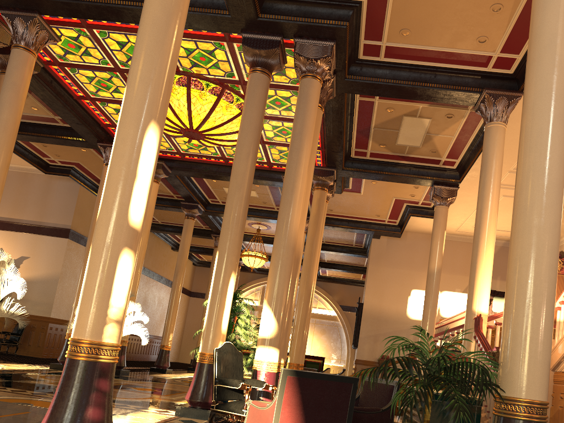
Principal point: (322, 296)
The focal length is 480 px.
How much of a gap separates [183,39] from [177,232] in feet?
45.2

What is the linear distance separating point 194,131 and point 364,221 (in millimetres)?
7978

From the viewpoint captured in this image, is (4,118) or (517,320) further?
(4,118)

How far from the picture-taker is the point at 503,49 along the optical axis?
753 cm

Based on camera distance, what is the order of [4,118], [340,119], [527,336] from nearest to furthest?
[527,336]
[4,118]
[340,119]

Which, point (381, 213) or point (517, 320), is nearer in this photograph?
point (517, 320)

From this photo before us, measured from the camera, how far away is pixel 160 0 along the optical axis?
389 centimetres

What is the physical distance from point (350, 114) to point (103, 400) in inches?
321

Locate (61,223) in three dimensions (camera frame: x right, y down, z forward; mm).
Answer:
(-8739, -2476, 16135)

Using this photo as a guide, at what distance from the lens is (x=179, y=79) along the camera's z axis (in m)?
9.28

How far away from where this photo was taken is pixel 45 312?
15698mm

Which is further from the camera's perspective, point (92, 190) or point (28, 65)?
point (92, 190)

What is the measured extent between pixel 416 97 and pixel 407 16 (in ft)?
5.44

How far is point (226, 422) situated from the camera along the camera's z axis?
22.1ft

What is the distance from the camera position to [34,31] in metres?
7.77

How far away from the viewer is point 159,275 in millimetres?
24081

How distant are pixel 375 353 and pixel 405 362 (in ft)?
46.7

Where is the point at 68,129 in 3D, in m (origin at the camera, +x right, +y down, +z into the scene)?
(-6.64, -4.38, 12.54)

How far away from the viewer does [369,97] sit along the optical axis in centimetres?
935

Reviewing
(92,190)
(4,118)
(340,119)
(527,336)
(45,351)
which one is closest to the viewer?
(527,336)

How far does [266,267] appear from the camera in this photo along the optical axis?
28.5 meters

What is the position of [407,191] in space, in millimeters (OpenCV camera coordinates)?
(2487, -3044, 13827)

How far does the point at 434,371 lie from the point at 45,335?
1554cm
